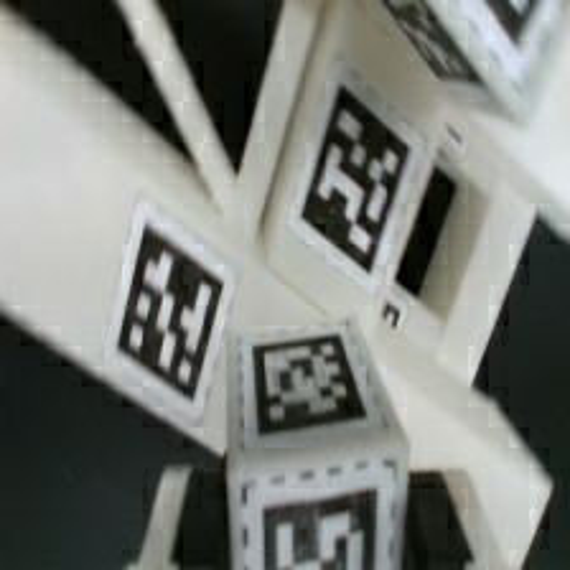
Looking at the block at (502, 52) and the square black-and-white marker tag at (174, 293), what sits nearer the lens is the block.
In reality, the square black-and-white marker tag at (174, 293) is 2.5 cm wide.
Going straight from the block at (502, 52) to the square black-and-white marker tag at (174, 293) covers 7.4 cm.
